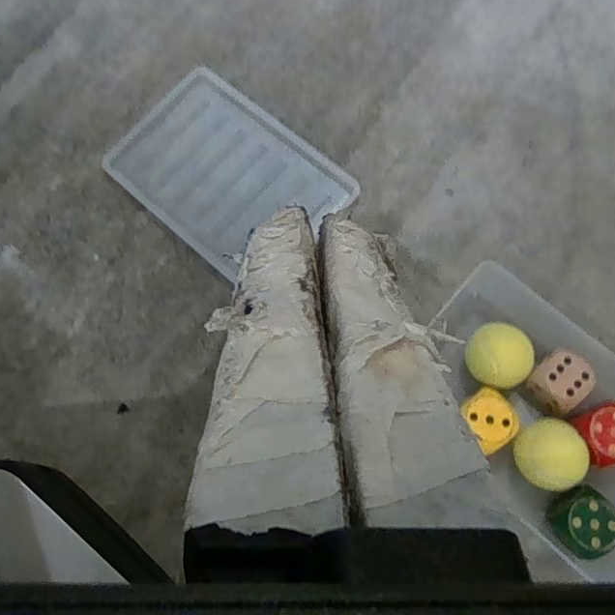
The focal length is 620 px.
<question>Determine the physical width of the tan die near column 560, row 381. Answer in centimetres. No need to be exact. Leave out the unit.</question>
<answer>5</answer>
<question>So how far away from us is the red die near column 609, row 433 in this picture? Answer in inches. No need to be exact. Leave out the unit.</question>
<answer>22</answer>
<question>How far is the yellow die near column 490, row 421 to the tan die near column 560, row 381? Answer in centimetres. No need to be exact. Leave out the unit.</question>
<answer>8</answer>
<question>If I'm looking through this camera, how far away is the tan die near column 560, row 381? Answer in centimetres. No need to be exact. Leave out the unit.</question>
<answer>59</answer>
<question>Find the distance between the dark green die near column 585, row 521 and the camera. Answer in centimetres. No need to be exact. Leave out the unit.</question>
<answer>55</answer>
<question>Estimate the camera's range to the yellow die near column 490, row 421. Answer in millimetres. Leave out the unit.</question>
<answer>584</answer>
